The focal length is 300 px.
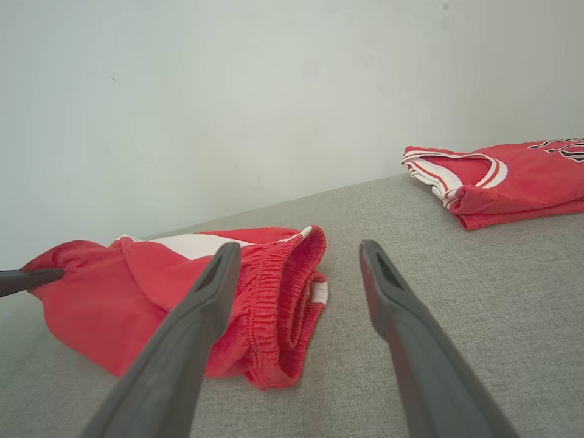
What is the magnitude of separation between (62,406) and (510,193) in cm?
40.7

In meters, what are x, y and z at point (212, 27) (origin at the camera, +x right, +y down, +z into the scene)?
(-0.130, -0.315, 0.518)

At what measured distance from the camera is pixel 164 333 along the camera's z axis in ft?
0.24

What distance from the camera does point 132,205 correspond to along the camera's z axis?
661mm

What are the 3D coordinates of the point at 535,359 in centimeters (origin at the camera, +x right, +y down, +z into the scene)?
(14.3, 8.2, 15.7)

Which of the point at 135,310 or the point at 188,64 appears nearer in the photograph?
the point at 135,310

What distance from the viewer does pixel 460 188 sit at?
0.25 metres

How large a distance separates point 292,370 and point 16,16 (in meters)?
0.73

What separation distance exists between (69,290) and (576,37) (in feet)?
2.72

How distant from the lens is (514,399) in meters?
0.14

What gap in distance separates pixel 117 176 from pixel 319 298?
1.871ft

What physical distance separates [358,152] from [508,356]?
0.48 meters

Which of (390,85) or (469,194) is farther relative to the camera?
(390,85)

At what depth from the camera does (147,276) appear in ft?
0.97

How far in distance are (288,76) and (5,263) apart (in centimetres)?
81.0

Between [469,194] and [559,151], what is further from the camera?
[559,151]

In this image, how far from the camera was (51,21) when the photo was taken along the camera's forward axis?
528 mm

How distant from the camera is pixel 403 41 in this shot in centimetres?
50.8

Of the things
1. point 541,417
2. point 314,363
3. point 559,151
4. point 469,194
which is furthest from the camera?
point 559,151

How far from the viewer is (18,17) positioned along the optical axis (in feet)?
1.74

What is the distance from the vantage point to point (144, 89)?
564 mm

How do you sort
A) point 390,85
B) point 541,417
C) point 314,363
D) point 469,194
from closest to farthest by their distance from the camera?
point 541,417
point 314,363
point 469,194
point 390,85

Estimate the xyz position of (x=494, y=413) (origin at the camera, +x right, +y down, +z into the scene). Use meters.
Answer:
(0.038, 0.037, 0.050)
